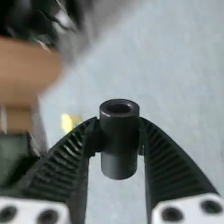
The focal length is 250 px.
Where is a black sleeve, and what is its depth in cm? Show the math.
Location: (119, 152)
Opposite edges: (119, 99), (119, 179)
Span in the image = 179 - 99 = 80 px
Physical span ≈ 4.3 cm
Depth = focal length * physical span / span in the image = 250 * 4.3 / 80 = 13.4 cm
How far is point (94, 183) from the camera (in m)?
0.504
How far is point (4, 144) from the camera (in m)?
2.314
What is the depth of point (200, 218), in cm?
7.6
